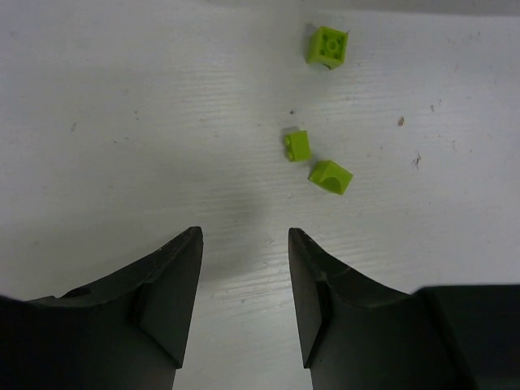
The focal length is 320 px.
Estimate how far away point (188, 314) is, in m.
0.122
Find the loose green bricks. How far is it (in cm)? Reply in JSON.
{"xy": [297, 145], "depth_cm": 17.1}
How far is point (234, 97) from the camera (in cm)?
16.7
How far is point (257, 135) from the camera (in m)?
0.172
